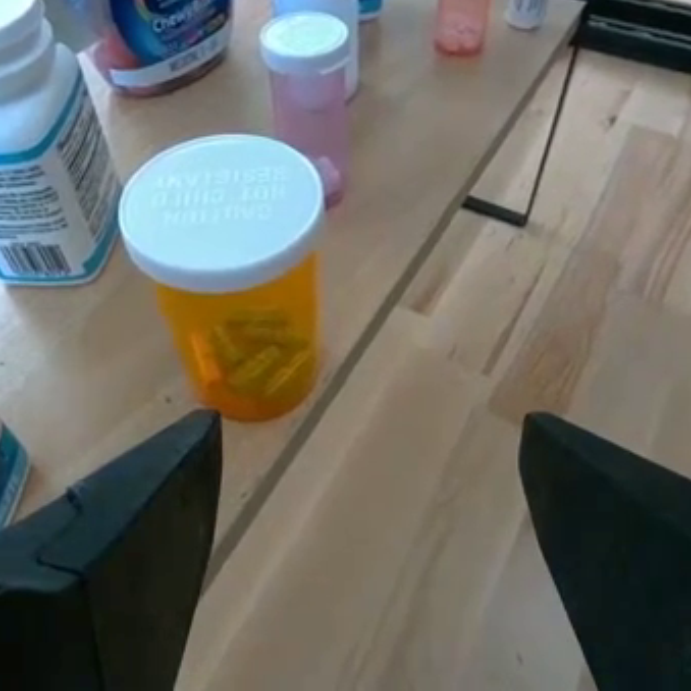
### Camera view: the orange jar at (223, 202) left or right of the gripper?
left

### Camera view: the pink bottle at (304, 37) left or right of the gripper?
left

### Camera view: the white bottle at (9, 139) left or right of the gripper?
left

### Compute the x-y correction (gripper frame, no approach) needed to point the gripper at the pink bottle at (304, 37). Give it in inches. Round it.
left: 1 inch; up: 3 inches

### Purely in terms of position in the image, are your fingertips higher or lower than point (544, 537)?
higher

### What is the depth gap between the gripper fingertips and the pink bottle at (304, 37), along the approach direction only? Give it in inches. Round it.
5 inches

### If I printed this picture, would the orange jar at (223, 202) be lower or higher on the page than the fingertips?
higher

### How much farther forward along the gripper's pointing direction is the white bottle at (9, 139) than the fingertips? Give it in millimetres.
86 millimetres

